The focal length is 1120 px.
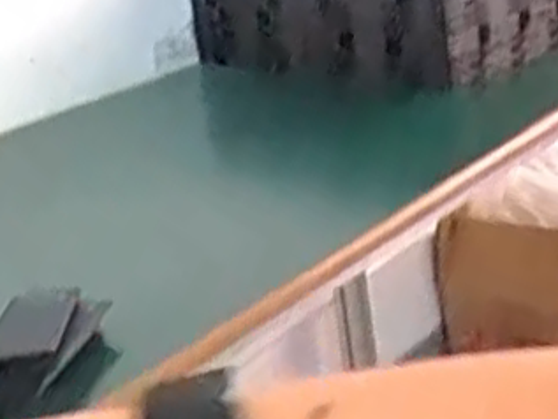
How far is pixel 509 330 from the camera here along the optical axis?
2.02m

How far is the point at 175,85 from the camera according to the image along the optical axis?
1385 millimetres

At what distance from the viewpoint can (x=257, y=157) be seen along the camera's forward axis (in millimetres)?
1406

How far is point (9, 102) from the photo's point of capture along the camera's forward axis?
133.0cm

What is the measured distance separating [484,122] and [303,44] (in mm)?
231

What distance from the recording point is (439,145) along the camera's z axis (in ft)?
4.37

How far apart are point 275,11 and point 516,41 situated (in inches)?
11.16

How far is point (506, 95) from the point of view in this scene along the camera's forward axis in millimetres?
1289

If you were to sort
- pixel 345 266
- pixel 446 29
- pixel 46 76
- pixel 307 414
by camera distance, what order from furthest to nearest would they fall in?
pixel 46 76
pixel 446 29
pixel 345 266
pixel 307 414

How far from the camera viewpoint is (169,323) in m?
1.46

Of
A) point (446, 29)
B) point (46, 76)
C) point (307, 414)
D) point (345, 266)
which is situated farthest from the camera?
point (46, 76)

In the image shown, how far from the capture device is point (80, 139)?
4.343 feet

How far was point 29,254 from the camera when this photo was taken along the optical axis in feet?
4.44

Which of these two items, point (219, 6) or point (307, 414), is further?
point (219, 6)

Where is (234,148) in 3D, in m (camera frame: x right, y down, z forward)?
(-0.055, -0.076, 1.408)

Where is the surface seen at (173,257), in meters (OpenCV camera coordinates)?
(-0.134, 0.061, 1.442)

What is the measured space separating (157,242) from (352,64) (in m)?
0.34

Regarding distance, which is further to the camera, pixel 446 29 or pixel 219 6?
pixel 219 6

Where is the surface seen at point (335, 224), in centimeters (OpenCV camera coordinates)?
(7.3, 1.9, 143.7)

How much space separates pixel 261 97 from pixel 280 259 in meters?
0.23

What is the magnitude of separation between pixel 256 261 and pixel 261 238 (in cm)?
3.2

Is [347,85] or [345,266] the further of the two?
[347,85]

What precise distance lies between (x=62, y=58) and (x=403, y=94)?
1.331ft
